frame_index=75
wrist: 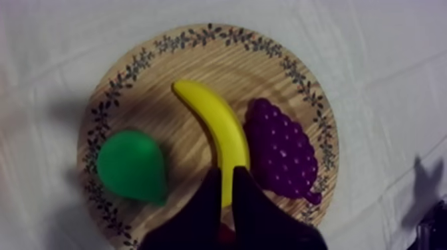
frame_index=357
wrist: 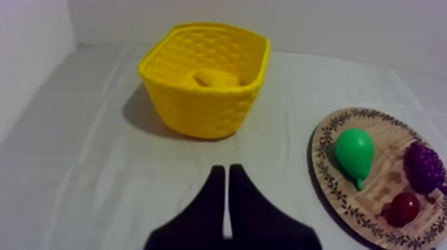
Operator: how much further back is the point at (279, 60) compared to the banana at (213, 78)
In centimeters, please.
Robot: 13.2
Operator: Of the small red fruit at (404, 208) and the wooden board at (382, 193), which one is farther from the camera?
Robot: wooden board
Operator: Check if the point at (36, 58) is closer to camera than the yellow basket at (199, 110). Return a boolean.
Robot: False
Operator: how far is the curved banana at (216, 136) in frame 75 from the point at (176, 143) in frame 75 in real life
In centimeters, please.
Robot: 5.0
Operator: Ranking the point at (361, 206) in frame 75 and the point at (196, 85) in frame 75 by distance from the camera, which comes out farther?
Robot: point at (361, 206) in frame 75
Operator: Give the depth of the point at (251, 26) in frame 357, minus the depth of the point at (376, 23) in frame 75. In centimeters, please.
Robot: 26.9
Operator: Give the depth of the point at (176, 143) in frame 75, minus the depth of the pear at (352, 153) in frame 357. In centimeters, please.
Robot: -6.7
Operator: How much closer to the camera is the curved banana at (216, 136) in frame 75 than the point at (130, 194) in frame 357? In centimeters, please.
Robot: 5.6
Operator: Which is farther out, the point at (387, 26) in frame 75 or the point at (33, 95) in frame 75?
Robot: point at (387, 26) in frame 75
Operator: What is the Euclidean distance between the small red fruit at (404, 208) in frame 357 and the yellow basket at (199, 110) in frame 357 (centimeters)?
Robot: 34.2
